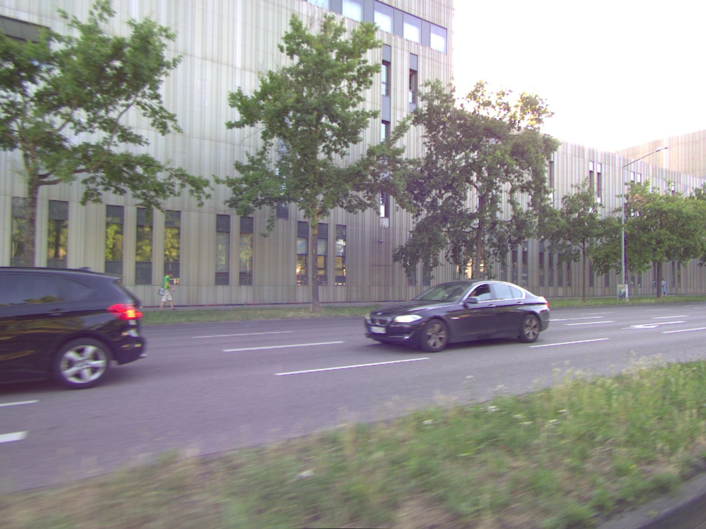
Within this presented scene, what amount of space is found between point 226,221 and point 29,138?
1067cm

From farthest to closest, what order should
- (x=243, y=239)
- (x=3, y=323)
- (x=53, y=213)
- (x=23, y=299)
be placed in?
(x=243, y=239)
(x=53, y=213)
(x=23, y=299)
(x=3, y=323)

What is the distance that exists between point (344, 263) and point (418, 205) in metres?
6.44

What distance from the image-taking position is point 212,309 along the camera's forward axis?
59.1 ft

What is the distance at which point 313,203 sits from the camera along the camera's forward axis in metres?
18.6

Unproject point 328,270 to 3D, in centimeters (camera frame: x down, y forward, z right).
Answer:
(35, 2674, -150)

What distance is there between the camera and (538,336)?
1080 cm

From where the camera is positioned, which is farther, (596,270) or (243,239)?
(596,270)

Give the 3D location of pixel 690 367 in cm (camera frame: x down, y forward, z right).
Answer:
(129, 575, 439)

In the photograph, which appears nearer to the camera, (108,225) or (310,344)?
(310,344)

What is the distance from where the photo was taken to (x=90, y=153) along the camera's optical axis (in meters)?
15.9

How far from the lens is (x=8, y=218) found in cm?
1839

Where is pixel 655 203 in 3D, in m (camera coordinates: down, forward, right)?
(-4.29, 32.47, 22.24)

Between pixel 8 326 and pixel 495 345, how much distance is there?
836cm

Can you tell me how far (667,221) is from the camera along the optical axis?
32946 millimetres

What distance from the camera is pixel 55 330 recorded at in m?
5.57

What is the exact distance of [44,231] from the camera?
1907 cm

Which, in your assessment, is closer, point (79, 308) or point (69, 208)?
point (79, 308)

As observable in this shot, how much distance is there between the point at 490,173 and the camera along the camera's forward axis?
1910 centimetres

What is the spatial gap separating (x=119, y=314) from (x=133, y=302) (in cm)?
24

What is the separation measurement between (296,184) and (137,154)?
6.14 metres

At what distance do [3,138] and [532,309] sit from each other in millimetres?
19062

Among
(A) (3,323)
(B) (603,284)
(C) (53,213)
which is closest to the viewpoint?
(A) (3,323)
